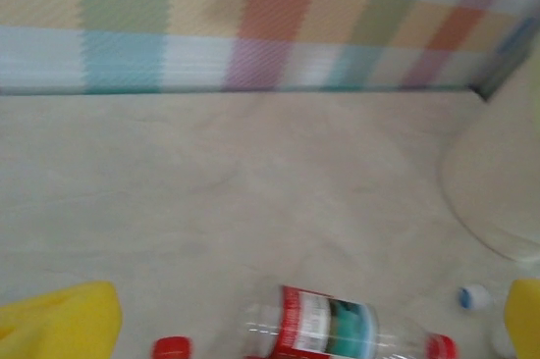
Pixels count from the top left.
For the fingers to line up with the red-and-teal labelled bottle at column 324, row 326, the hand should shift 1.3 cm to the right.
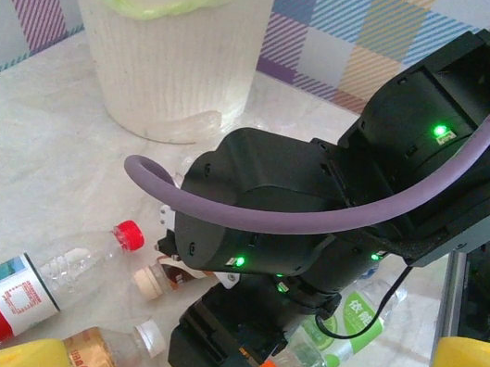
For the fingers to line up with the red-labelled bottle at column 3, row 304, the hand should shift 19.7 cm to the left.
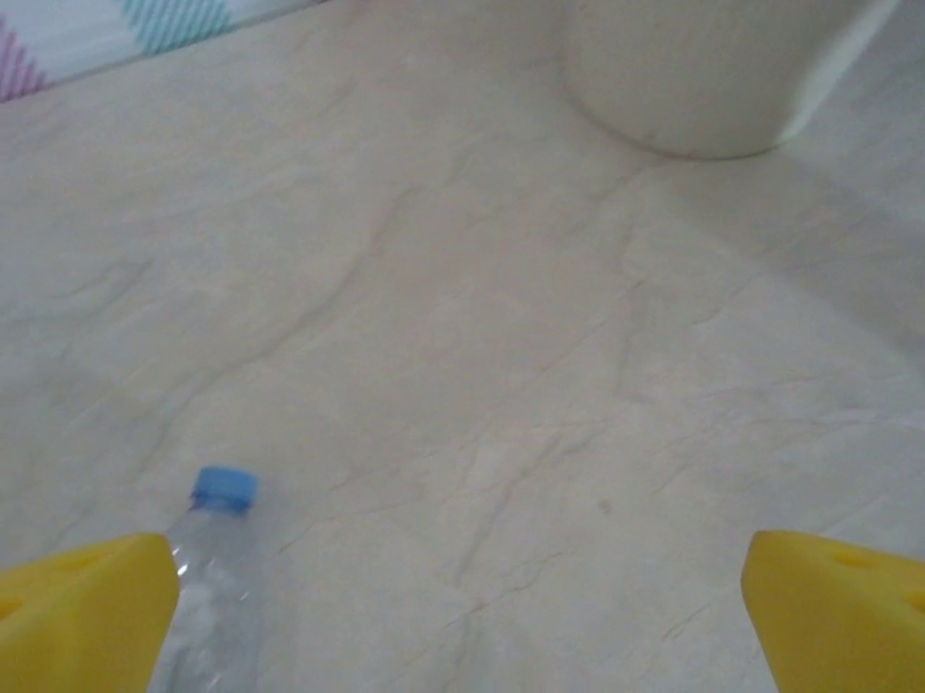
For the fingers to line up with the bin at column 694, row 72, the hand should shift 16.3 cm to the right.
